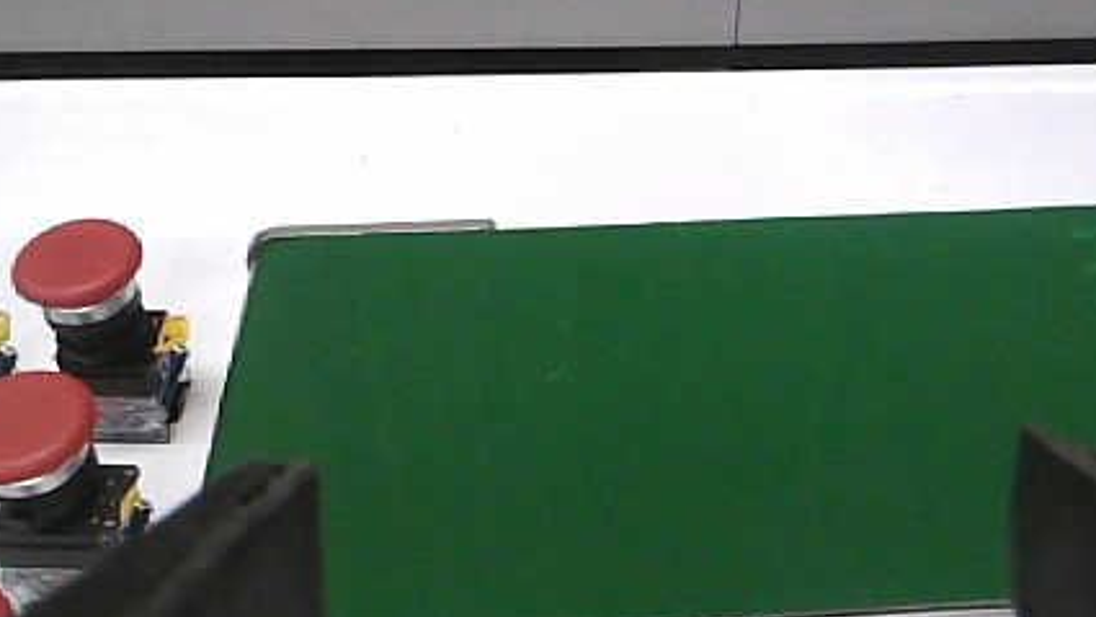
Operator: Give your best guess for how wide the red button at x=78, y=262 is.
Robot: approx. 3.7 centimetres
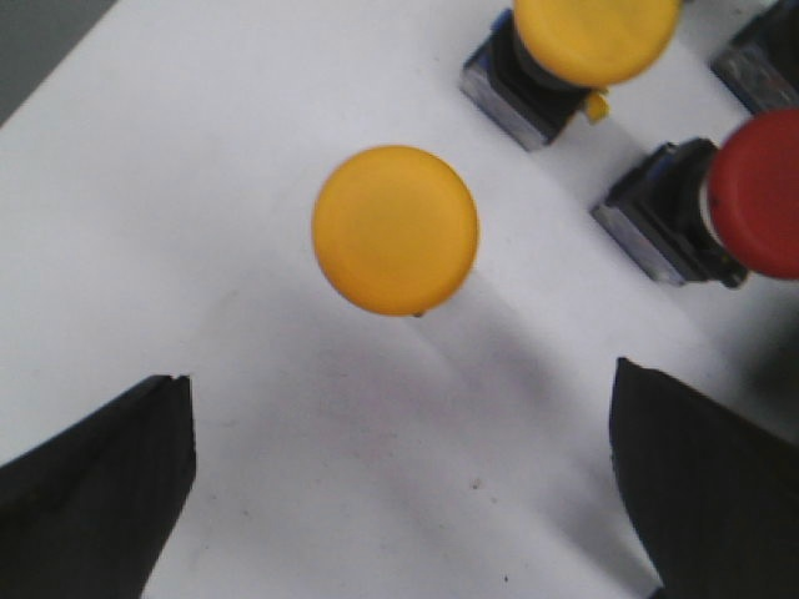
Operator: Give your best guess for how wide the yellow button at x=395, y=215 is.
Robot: approx. 3.7 centimetres
